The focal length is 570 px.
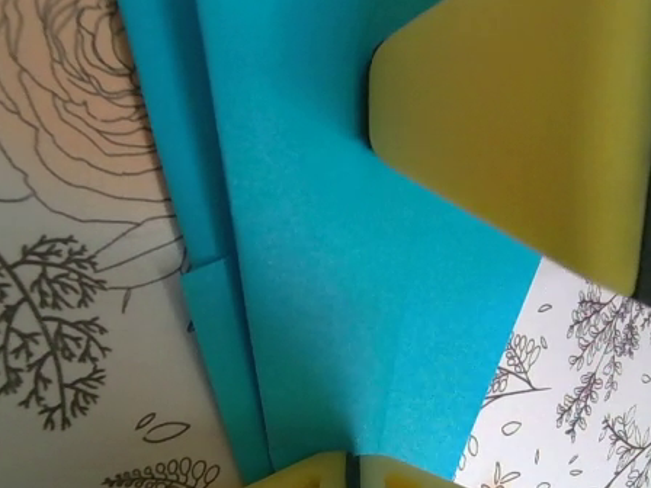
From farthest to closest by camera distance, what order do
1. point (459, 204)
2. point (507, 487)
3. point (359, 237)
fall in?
point (507, 487), point (359, 237), point (459, 204)

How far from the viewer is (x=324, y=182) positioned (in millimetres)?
84

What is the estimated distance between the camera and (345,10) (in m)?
0.082

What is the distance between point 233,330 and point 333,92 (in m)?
0.037

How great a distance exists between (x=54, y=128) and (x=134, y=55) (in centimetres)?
1.3

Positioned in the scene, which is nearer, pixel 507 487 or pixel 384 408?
pixel 384 408

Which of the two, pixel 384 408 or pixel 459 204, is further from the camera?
pixel 384 408

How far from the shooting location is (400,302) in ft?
0.313

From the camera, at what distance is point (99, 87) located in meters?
0.068

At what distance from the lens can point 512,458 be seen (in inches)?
4.81

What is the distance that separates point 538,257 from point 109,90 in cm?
8.7

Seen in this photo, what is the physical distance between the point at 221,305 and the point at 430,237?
39 millimetres

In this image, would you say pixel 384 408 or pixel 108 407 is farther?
pixel 384 408

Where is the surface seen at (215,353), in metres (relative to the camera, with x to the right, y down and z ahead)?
(-0.015, 0.015, 0.078)

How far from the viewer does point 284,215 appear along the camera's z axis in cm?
8.1

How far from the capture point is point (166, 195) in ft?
0.241

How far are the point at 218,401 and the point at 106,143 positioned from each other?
3.8cm

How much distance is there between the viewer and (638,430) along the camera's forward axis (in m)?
0.156

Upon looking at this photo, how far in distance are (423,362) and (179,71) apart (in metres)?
0.062

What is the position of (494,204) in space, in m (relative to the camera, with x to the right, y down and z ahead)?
(0.018, -0.004, 0.060)

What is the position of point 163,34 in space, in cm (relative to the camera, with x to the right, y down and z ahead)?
(-1.9, -2.5, 6.9)

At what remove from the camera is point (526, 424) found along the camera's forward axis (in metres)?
0.124

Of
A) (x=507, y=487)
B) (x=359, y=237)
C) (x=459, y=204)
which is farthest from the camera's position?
(x=507, y=487)
